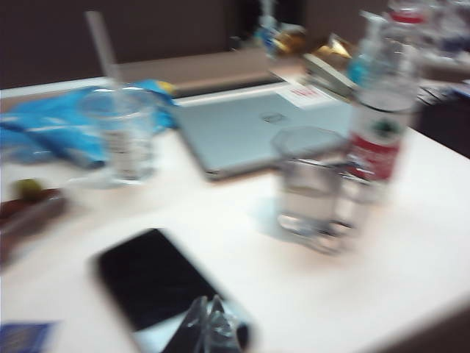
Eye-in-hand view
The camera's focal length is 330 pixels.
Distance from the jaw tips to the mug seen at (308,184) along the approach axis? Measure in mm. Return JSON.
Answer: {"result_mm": 220}
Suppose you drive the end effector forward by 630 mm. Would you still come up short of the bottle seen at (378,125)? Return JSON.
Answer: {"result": false}
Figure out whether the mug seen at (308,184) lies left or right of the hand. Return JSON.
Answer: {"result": "right"}
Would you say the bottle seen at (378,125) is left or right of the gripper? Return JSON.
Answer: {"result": "right"}
